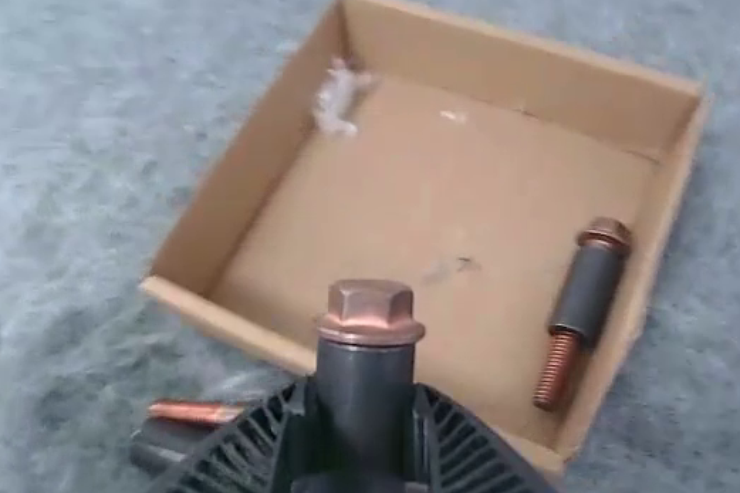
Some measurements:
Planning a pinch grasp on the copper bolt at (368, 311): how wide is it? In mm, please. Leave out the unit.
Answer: 15
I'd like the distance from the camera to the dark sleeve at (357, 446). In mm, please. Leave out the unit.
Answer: 115
